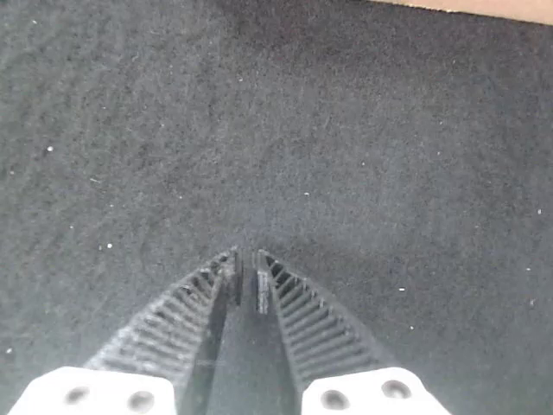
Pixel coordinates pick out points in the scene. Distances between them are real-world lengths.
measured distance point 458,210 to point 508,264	3.0 cm.
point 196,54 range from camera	15.9 cm.
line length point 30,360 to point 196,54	13.4 cm.
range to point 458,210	16.2 cm.
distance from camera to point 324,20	16.3 cm.
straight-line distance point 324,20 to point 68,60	10.4 cm.
